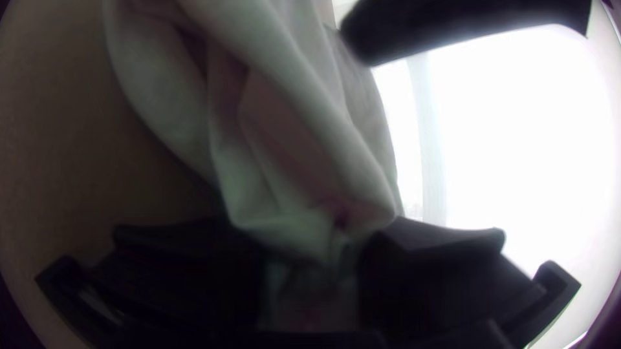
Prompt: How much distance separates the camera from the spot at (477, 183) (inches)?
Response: 15.3 in.

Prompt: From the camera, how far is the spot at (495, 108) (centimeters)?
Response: 36.8 cm.

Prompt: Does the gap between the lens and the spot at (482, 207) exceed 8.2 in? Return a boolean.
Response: True

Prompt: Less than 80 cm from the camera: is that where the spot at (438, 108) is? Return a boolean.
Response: True

